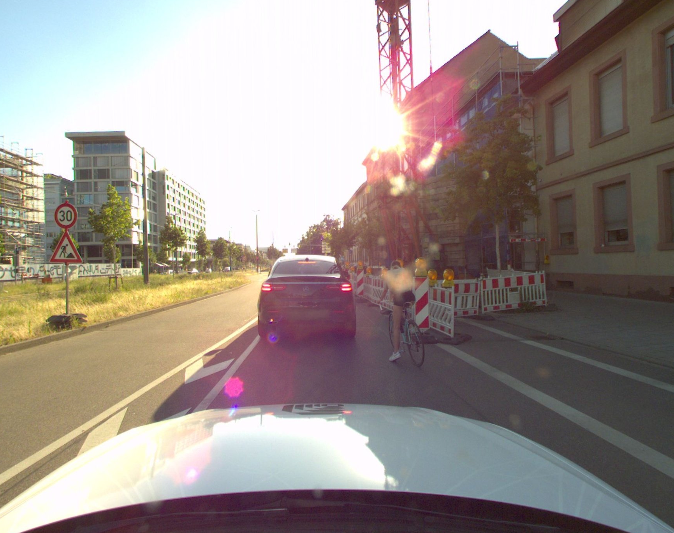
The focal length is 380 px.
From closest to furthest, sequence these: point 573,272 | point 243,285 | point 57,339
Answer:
1. point 57,339
2. point 573,272
3. point 243,285

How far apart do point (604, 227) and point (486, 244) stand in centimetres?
460

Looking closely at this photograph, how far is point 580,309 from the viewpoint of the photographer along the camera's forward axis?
10848 mm

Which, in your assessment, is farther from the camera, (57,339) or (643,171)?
(643,171)

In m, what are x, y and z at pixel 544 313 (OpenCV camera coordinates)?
(5.48, 1.25, 10.65)

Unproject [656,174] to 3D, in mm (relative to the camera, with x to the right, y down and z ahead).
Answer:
(8876, -2560, 11329)

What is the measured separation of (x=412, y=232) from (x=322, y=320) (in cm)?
912

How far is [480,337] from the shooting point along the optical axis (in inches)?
314

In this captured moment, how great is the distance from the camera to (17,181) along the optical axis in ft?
182

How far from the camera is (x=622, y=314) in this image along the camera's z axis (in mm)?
9794

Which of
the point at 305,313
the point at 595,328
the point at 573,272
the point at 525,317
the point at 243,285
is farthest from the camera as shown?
the point at 243,285

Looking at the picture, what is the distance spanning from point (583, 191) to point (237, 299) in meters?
13.8

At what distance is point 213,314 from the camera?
1126 cm

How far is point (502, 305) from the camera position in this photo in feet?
35.7

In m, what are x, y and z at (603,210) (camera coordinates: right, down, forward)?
(8.78, -1.85, 13.31)

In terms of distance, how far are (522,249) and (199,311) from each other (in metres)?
14.1

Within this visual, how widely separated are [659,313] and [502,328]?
3799mm

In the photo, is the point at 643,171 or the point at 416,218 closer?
the point at 643,171

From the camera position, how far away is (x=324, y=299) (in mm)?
7086

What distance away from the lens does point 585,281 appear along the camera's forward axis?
14.0 m

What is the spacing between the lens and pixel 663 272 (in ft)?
36.9

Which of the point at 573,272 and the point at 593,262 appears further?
the point at 573,272

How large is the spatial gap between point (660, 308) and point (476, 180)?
20.1 feet
